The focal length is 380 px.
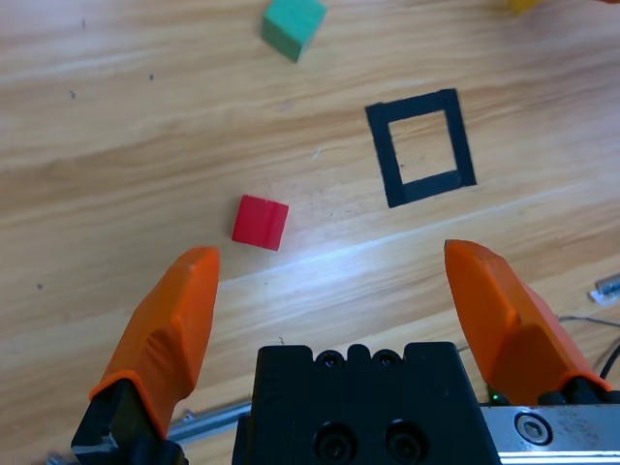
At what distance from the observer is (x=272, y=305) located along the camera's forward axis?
0.364m

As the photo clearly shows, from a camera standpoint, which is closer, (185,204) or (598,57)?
(185,204)

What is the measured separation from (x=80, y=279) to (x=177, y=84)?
19.4 centimetres

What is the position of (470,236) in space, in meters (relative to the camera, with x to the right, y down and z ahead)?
(0.169, 0.001, 0.399)

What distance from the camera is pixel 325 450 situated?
2.51 inches

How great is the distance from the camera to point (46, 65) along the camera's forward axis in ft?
1.063

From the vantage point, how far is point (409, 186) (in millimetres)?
386

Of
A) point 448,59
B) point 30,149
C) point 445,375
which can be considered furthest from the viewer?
point 448,59

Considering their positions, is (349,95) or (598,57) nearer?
(349,95)

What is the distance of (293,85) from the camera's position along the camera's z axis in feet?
1.188

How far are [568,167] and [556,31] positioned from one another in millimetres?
148

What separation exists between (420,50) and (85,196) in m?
0.349

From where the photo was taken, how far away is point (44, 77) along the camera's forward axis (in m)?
0.324

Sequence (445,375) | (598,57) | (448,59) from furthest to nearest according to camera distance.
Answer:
(598,57)
(448,59)
(445,375)

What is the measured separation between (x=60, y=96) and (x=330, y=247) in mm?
275

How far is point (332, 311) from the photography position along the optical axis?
0.375 m

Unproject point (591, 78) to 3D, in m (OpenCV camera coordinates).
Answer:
(0.315, -0.175, 0.421)

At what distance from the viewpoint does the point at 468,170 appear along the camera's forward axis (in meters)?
0.397

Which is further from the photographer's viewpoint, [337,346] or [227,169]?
[337,346]

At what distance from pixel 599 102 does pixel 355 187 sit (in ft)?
0.994

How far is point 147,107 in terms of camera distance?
0.340 m

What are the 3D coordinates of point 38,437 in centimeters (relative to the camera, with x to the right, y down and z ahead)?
(-23.7, 17.7, 33.0)

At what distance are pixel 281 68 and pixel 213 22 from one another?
73 mm
